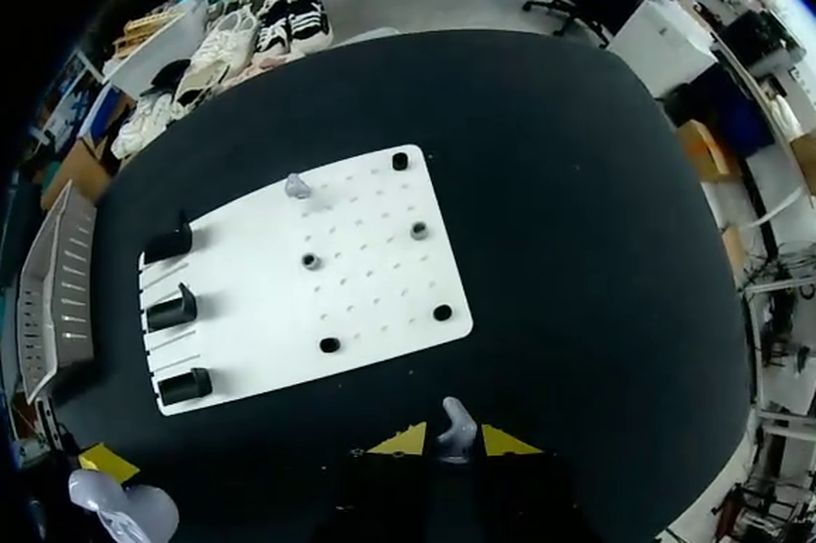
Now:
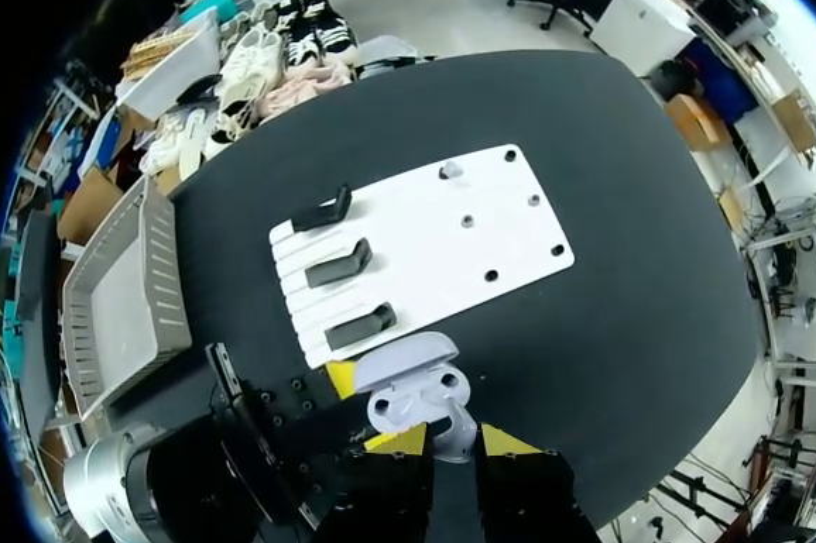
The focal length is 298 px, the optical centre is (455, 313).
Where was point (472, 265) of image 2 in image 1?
[305, 328]
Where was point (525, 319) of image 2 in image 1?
[381, 407]
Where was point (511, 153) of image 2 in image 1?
[401, 157]
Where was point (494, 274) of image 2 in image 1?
[334, 343]
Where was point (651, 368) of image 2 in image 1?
[580, 479]
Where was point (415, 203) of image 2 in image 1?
[258, 233]
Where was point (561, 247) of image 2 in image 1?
[447, 309]
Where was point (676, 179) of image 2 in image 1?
[672, 211]
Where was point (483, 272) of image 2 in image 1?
[319, 340]
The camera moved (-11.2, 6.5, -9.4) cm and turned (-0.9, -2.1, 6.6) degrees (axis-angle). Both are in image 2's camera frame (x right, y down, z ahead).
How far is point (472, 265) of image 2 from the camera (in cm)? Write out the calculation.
In image 1: (305, 328)
Lens distortion: too large to triangulate
Depth by eye ~ 29.1 cm
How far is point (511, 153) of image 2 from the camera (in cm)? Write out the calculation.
In image 1: (401, 157)
Lens distortion: too large to triangulate
Depth by eye ~ 29.8 cm
